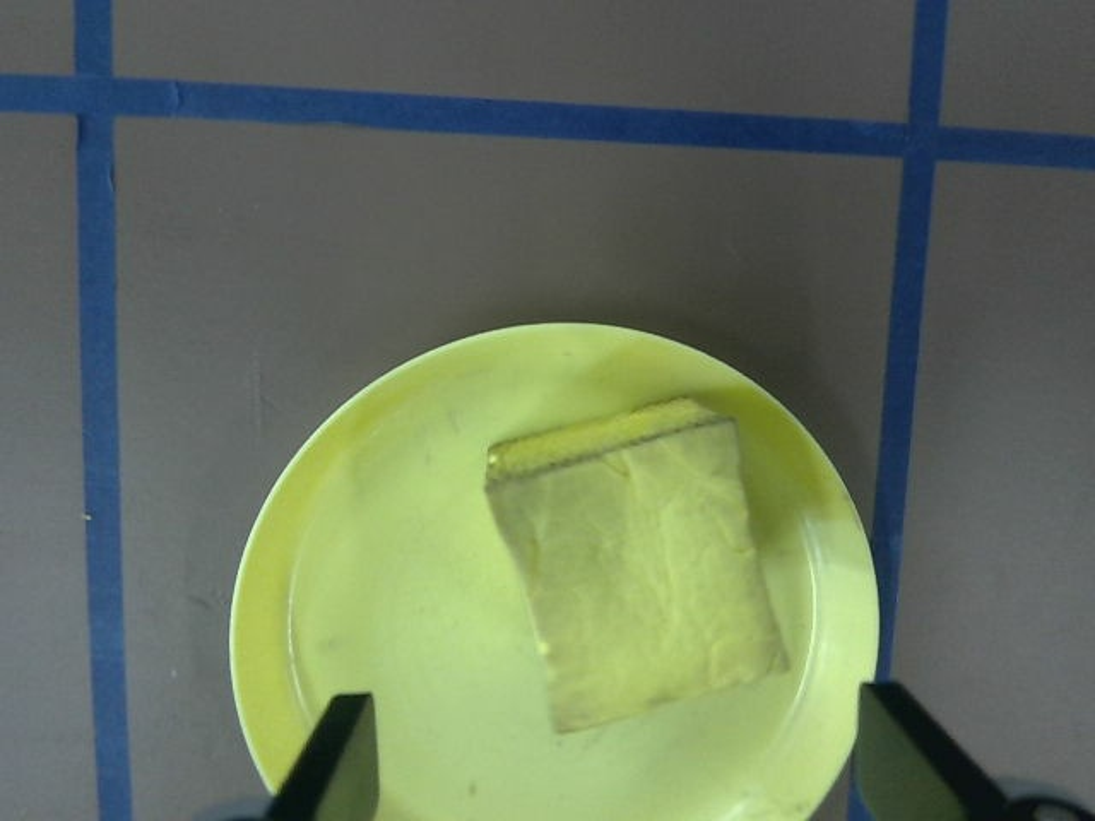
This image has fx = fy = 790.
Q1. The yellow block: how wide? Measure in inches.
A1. approximately 2.4 in

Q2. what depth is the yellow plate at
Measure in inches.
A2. approximately 9.2 in

